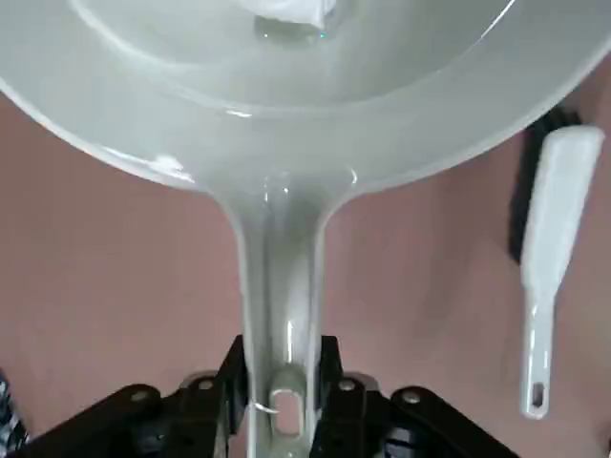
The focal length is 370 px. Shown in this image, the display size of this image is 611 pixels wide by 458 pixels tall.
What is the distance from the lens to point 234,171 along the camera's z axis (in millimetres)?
133

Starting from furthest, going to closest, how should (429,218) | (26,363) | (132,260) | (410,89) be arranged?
(26,363)
(132,260)
(429,218)
(410,89)

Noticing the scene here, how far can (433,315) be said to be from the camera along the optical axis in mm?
431

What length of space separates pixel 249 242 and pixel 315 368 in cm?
5.4

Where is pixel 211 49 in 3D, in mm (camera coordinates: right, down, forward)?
(-40, -77, 153)

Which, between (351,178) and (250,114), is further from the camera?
(250,114)

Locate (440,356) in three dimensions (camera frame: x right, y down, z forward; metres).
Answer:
(0.166, 0.152, 0.460)

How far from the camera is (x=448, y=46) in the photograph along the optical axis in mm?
140

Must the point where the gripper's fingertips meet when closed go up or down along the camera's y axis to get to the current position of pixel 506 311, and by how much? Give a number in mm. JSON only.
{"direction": "down", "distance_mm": 36}

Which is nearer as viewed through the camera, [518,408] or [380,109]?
[380,109]

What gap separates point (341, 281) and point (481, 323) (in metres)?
0.169

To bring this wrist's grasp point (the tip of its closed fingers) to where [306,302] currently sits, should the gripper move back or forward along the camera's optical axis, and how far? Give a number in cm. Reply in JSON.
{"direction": "back", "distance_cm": 2.0}

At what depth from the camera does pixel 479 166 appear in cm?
34.0

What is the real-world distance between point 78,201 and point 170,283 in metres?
0.144

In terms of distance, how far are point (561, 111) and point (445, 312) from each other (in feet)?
0.769

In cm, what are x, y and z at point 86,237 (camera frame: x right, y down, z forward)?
(-27.5, 0.3, 45.8)

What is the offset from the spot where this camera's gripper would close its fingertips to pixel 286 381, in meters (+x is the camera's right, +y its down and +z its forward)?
(0.001, 0.005, -0.016)

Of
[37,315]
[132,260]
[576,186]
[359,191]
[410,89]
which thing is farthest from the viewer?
[37,315]

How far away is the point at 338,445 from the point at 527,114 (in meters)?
0.103

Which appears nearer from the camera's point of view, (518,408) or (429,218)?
(429,218)

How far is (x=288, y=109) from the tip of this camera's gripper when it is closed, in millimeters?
104

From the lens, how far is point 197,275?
1.507 ft

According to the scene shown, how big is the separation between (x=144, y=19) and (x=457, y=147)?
129 mm

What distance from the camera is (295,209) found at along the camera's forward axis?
0.132 m

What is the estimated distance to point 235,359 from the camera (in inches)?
5.01

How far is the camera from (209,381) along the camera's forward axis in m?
0.110

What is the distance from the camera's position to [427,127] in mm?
130
